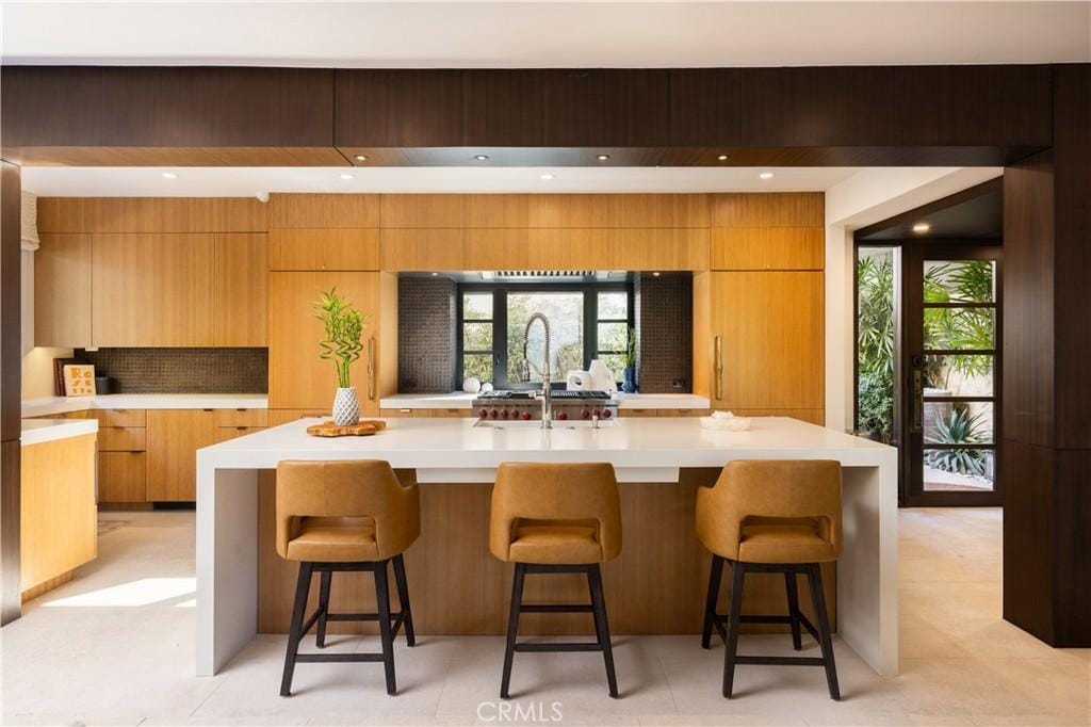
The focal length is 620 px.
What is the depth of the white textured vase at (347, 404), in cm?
277.3
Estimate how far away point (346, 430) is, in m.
2.719
